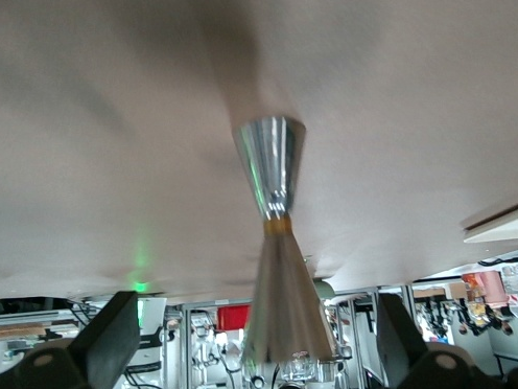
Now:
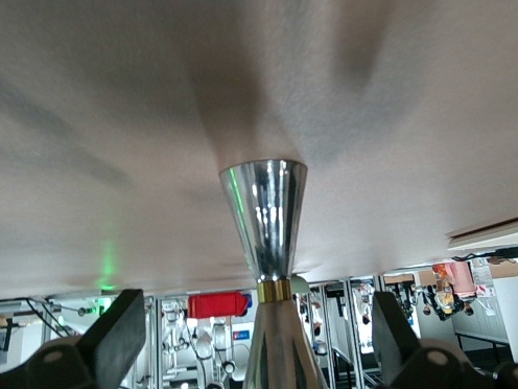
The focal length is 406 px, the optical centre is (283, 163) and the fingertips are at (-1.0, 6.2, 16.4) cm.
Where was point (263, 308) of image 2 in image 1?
[269, 243]
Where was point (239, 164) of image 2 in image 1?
[247, 121]
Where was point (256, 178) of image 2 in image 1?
[261, 131]
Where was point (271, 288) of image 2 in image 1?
[275, 227]
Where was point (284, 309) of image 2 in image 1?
[288, 247]
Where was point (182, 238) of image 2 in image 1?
[206, 217]
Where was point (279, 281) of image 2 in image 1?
[282, 218]
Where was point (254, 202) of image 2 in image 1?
[261, 154]
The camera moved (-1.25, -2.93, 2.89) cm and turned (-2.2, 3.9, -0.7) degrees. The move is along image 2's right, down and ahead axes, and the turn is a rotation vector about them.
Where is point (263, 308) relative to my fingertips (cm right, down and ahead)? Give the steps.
Same point in image 1: (269, 243)
Lens distortion: small
With the camera's turn undone = (269, 243) rotated by (2.2, -3.9, 0.7) degrees = (241, 227)
Disparity in y = 227 - 308 = -81 px
Pixels from centre = 227 - 163 = 64 px
Depth = (focal length * move down - pixels from centre * move ahead) / disparity = (406 * (-2.93) - 64 * 2.89) / (-81) = (-1189.58 - 184.96) / (-81) = -1374.54 / (-81) = 17.0 cm
Right of the camera = (x - centre x) * depth / focal length = (263 - 283) * 17.0 / 406 = -0.8 cm
Down from the camera = (y - centre y) * depth / focal length = (308 - 163) * 17.0 / 406 = 6.1 cm
Offset = (right, down, depth) - fingertips = (-0.8, 6.1, 17.0) - (-1.0, 6.2, 16.4) = (0.2, -0.1, 0.6) cm
Between the fingers? maybe
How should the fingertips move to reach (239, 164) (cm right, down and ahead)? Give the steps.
Same point in image 1: (247, 121)
Lens distortion: small
With the camera's turn undone = (247, 121) rotated by (2.2, -3.9, 0.7) degrees = (219, 104)
Disparity in y = 104 - 164 = -60 px
Pixels from centre = 104 - 163 = -59 px
Depth = (focal length * move down - pixels from centre * move ahead) / disparity = (406 * (-2.93) - (-59) * 2.89) / (-60) = (-1189.58 - (-170.51)) / (-60) = -1019.07 / (-60) = 17.0 cm
Right of the camera = (x - centre x) * depth / focal length = (239 - 283) * 17.0 / 406 = -1.8 cm
Down from the camera = (y - centre y) * depth / focal length = (164 - 163) * 17.0 / 406 = 0.0 cm
Offset = (right, down, depth) - fingertips = (-1.8, 0.0, 17.0) - (-1.0, 6.2, 16.4) = (-0.8, -6.2, 0.6) cm
Between the fingers? no
